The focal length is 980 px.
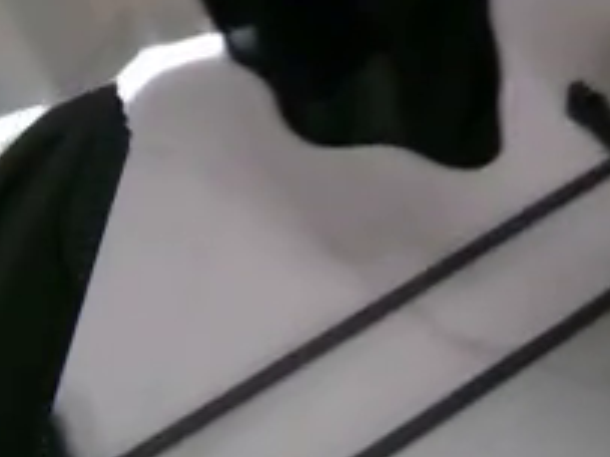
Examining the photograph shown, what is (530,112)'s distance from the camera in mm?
1221

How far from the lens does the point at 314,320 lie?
113.0 cm

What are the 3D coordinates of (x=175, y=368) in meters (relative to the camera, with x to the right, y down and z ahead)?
(-0.139, 0.155, 1.138)

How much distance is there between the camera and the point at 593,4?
1283 millimetres

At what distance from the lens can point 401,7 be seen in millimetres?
667

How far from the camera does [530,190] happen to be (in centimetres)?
115.4

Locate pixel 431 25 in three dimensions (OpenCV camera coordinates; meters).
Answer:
(0.090, -0.143, 0.680)

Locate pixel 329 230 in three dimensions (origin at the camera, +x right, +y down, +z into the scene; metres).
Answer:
(0.033, 0.001, 1.194)

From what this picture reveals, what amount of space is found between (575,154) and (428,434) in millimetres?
396

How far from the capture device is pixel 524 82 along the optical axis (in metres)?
1.245

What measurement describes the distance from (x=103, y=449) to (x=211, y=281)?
0.220 m

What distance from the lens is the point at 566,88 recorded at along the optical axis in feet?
4.005

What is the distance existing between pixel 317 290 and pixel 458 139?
42.5 centimetres

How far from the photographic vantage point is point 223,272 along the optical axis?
119.2 cm

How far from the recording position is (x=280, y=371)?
1.099m
